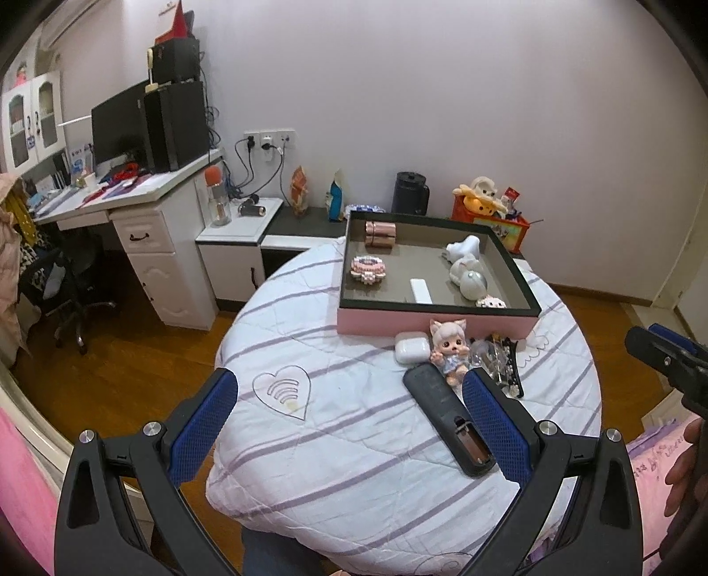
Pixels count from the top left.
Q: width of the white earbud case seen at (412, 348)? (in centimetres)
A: 4.3 cm
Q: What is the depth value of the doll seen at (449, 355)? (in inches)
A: 11.7 in
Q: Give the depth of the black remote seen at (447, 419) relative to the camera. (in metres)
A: 0.247 m
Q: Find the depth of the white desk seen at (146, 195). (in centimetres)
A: 71.3 cm
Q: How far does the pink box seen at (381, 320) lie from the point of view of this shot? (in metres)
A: 0.326 m
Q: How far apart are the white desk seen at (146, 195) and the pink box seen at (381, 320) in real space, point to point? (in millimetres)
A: 907 mm
